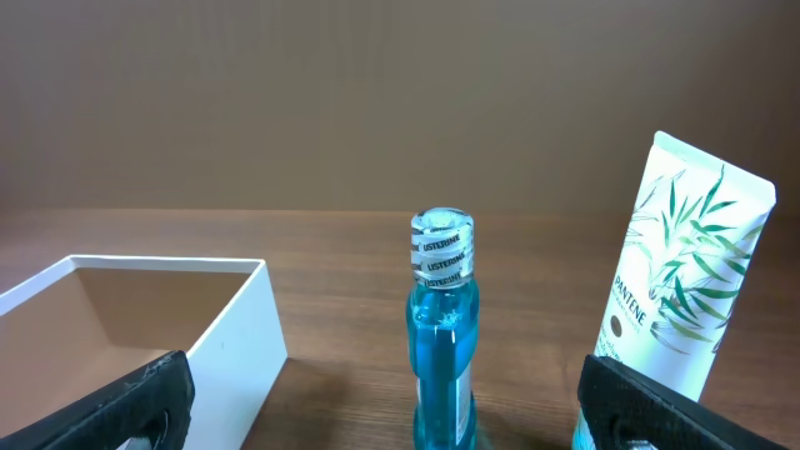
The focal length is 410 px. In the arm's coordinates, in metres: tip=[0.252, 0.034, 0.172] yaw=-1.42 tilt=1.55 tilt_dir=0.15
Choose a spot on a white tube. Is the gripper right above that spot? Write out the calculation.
White tube: pixel (704, 205)
Going straight down, the gripper lands: below the image
Gap right in the image ≈ 0.113 m
Gap up in the image ≈ 0.066 m
Image right, in the arm's axes = (cos(yaw), sin(yaw)) = (cos(-1.42), sin(-1.42)) = (0.150, -0.989)
Image up, in the arm's axes = (-sin(yaw), cos(yaw)) = (0.989, 0.150)
Move = gap right * image right + gap up * image up = 0.113 * (0.150, -0.989) + 0.066 * (0.989, 0.150) = (0.082, -0.102) m
Goal = tip + move = (0.252, 0.034) + (0.082, -0.102) = (0.334, -0.068) m
Length of the move = sqrt(0.082^2 + (-0.102)^2) = 0.131 m
Lined up (within 0.02 m)? 0.131 >= 0.02, so no
